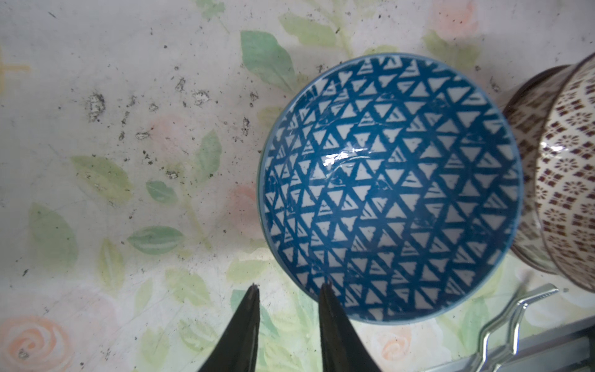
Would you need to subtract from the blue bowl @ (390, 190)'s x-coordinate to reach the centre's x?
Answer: yes
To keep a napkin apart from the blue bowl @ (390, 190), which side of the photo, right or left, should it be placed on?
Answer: left
